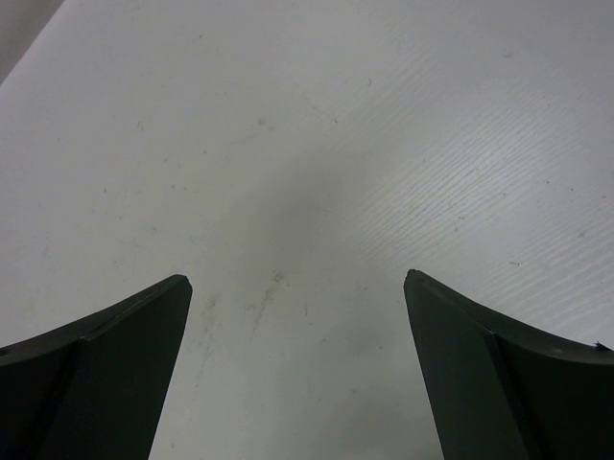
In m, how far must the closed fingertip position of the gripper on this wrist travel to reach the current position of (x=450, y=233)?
0.135

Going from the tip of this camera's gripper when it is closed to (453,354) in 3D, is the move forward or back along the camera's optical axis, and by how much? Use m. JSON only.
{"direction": "back", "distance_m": 0.051}

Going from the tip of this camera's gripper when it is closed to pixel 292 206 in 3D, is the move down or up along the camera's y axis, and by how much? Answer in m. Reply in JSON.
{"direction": "up", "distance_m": 0.040}

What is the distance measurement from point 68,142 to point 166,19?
0.578 ft

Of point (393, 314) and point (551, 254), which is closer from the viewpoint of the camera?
point (551, 254)

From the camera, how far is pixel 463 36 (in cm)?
25.4

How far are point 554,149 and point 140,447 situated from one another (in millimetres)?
253

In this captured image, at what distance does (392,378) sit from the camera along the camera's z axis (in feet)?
0.805

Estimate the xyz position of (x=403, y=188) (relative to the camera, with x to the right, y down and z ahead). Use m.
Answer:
(0.065, -0.031, 0.258)

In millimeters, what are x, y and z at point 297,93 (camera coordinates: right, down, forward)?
(-9, -113, 303)

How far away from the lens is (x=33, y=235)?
1.409 ft

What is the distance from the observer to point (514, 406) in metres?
0.068

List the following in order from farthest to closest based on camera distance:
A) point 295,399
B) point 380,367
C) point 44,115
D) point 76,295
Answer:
point 44,115 → point 76,295 → point 295,399 → point 380,367

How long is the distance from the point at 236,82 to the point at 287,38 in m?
0.057

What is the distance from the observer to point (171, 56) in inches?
14.56

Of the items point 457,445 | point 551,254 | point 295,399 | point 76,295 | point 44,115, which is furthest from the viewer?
point 44,115

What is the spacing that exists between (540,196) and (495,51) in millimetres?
101

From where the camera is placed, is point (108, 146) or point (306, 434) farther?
point (108, 146)

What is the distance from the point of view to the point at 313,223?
0.927 feet

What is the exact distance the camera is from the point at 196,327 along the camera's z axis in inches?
12.43

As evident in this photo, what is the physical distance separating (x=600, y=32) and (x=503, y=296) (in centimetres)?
16.7

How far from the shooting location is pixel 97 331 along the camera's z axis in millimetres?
90

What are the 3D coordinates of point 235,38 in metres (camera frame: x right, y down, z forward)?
(-0.066, -0.176, 0.338)

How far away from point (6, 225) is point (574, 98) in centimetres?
58.1

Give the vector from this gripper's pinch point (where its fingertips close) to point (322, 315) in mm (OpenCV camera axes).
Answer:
(15, 40, 121)

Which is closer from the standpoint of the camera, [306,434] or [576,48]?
[576,48]

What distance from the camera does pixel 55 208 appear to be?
0.417m
